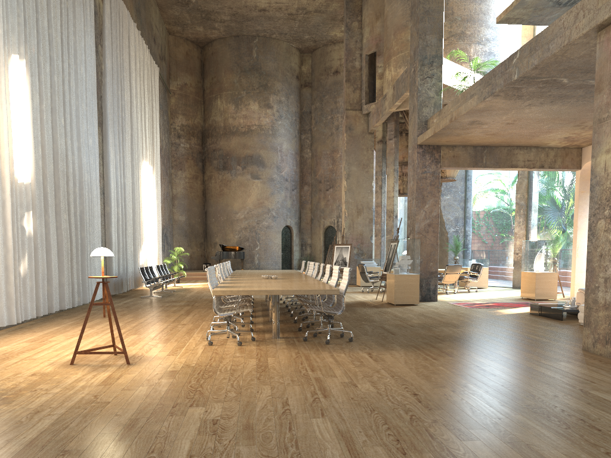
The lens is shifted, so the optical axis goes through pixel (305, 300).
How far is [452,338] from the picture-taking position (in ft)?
24.7

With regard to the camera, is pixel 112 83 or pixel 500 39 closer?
pixel 112 83

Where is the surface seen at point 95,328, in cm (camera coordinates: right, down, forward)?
(-340, 47, 847)

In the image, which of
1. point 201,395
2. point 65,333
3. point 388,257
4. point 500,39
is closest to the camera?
point 201,395

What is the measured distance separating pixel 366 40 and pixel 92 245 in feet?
41.8

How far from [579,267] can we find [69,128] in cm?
1259

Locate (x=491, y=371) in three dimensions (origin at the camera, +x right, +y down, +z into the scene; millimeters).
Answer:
(1925, 743, 5413)

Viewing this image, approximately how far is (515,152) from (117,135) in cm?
1064

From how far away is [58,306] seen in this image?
33.7ft

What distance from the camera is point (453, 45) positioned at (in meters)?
15.4

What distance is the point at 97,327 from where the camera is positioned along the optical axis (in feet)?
28.5

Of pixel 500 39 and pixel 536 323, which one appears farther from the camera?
pixel 500 39

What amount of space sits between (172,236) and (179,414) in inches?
886

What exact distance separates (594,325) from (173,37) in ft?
81.0

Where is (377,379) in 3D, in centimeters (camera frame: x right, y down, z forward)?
(70, 77, 508)

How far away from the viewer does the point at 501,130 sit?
11328 millimetres

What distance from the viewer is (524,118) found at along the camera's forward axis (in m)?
10.3

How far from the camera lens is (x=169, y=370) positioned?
550 centimetres

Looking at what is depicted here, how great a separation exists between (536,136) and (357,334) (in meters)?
7.31

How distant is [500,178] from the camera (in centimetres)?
3771

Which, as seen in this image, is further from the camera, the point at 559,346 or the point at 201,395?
the point at 559,346

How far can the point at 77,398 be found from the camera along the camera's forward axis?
4419mm

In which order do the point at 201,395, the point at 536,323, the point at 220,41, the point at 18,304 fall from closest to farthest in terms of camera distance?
the point at 201,395, the point at 18,304, the point at 536,323, the point at 220,41
